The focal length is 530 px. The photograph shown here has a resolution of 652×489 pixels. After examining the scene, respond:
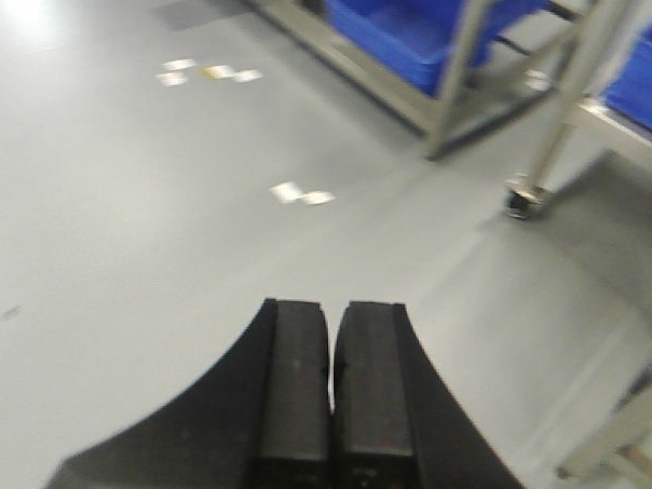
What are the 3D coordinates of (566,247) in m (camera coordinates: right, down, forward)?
(0.637, 0.008, 1.436)

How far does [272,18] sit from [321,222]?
110.3 centimetres

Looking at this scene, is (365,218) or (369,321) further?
(365,218)

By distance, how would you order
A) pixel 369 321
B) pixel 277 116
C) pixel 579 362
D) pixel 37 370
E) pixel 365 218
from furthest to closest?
pixel 277 116, pixel 365 218, pixel 579 362, pixel 37 370, pixel 369 321

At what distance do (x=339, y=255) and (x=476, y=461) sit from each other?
4.047 feet

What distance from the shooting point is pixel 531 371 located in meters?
1.196

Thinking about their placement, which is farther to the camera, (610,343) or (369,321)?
(610,343)

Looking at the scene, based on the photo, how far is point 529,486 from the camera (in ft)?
3.434

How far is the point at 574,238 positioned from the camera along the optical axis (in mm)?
1459

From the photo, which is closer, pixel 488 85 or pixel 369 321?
pixel 369 321

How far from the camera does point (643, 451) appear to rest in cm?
114.8

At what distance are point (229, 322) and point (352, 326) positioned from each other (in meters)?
1.078

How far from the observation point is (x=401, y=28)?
1.848m

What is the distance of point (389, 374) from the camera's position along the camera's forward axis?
0.351ft

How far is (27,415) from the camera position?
3.283 feet

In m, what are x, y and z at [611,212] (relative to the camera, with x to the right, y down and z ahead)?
(0.812, -0.093, 1.540)

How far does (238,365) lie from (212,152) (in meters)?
1.440

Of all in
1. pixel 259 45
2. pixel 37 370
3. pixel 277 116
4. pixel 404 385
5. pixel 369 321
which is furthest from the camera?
pixel 259 45

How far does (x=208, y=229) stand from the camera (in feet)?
4.315

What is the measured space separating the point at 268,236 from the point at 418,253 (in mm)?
380

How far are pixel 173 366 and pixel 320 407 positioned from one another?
106.0 cm

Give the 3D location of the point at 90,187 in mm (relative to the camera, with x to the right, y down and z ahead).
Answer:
(-598, -145, 1347)

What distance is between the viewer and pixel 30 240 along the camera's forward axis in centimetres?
123.1
